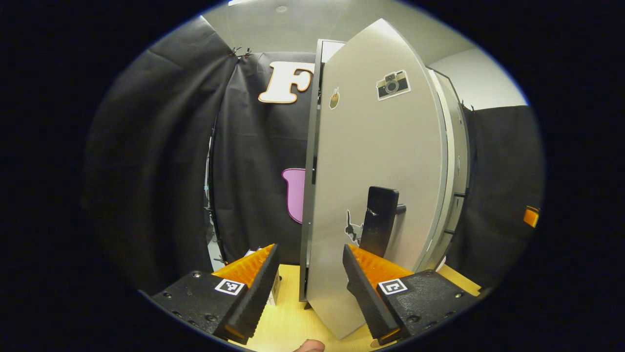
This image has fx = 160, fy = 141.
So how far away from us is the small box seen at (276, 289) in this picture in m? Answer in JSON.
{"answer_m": 0.474}
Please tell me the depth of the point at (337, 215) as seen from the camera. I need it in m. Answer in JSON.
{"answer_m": 0.237}
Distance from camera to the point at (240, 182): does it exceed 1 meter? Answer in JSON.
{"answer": false}
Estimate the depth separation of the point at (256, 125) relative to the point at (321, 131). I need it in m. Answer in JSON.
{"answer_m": 0.328}
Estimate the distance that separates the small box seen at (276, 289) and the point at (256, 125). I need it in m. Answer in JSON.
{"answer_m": 0.804}
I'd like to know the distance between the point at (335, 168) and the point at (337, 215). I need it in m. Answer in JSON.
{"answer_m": 0.085}
